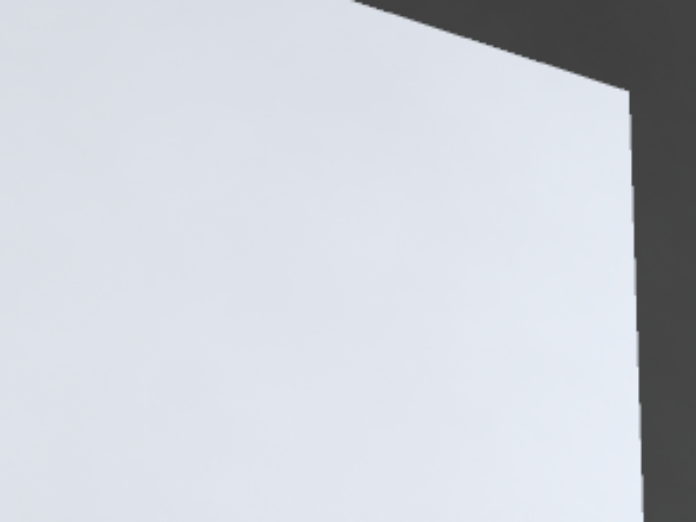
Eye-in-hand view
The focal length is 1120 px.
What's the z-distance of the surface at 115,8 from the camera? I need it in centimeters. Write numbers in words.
forty-one centimetres
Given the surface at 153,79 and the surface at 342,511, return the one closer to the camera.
the surface at 342,511
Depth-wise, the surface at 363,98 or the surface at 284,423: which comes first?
the surface at 284,423
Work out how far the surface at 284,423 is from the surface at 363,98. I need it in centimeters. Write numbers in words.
fourteen centimetres
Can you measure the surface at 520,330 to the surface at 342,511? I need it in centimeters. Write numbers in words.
ten centimetres
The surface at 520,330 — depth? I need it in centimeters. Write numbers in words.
forty centimetres
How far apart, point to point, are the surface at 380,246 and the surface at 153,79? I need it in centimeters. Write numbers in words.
ten centimetres
